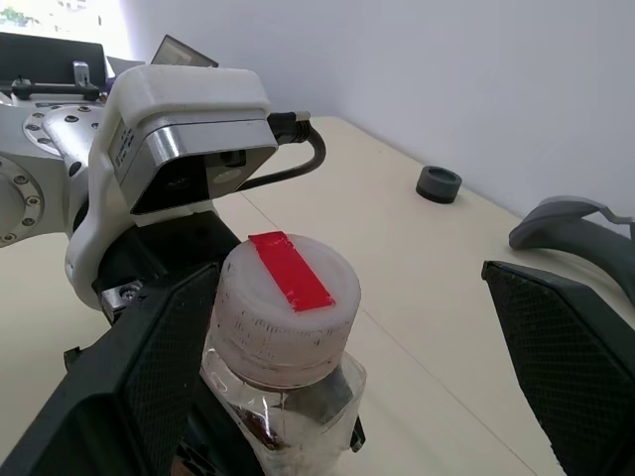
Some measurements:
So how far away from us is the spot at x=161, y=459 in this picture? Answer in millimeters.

65 millimeters

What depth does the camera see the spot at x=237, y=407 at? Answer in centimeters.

11.0 centimeters

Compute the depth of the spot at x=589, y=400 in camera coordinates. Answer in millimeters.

65 millimeters

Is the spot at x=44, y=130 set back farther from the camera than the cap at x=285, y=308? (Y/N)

Y

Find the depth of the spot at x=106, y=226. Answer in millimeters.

139 millimeters

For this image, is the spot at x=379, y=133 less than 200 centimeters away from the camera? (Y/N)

Y

